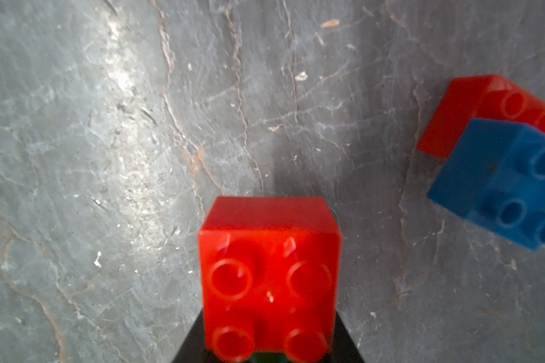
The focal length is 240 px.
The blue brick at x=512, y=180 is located 9 cm from the end effector's fingertips.
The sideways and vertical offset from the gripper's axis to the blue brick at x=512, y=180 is 8 cm right and 5 cm up.
